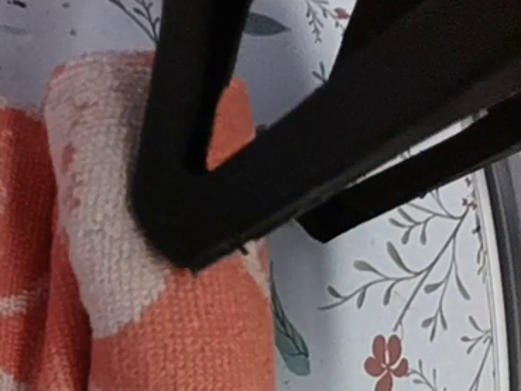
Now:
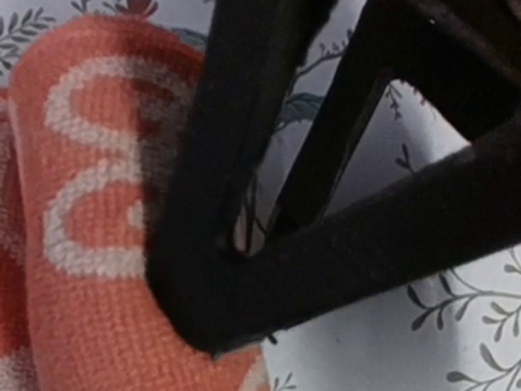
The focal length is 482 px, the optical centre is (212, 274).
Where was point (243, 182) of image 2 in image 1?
moved
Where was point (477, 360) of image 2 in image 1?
[385, 256]
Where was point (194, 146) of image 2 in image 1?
moved
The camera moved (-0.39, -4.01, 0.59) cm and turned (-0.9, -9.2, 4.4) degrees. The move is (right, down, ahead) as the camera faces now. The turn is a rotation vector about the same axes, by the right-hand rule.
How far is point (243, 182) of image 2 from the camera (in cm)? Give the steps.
Same point in image 1: it moved, so can't triangulate
Depth ~ 6.6 cm
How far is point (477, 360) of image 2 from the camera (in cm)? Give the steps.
Same point in image 1: (385, 256)
Lens distortion: too large to triangulate
Depth ~ 13.3 cm
